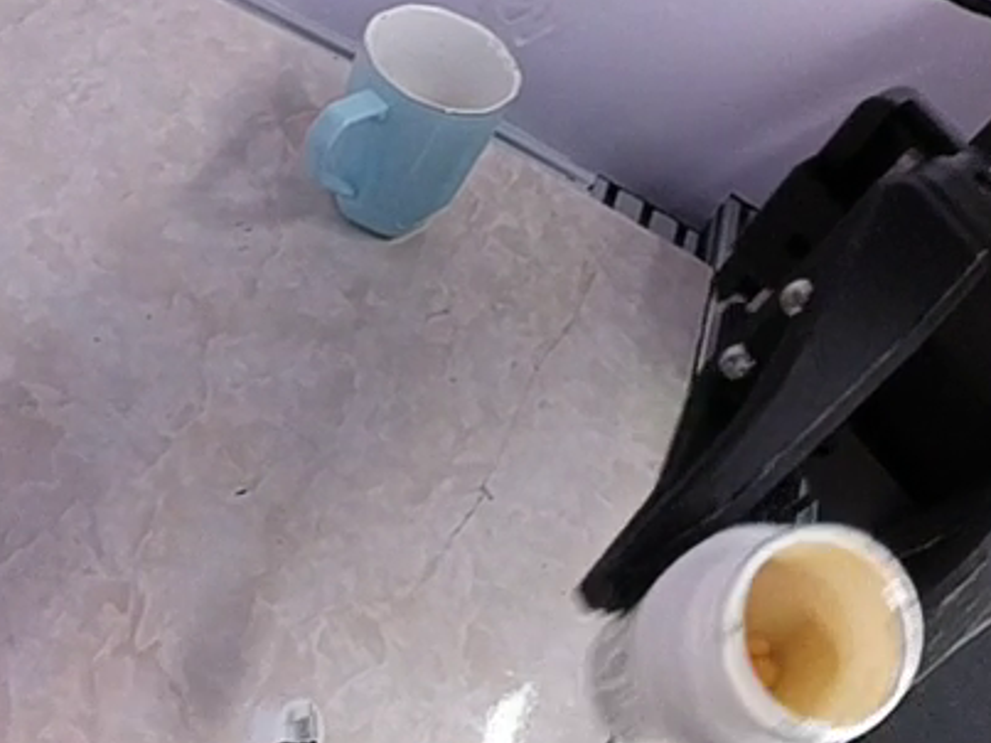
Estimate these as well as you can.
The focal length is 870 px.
1. To slide the pale blue mug at x=394, y=148 horizontally in the image until it touches the white bottle at x=815, y=621, which way does the pale blue mug at x=394, y=148 move, left or right?
Right
2. Viewed in portrait after an anticlockwise quarter-turn, does the white bottle at x=815, y=621 lie toward the bottom or top?
Top
3. If this image were a map with north pointing down, which of the pale blue mug at x=394, y=148 or the white bottle at x=815, y=621 would lie further north?
The white bottle
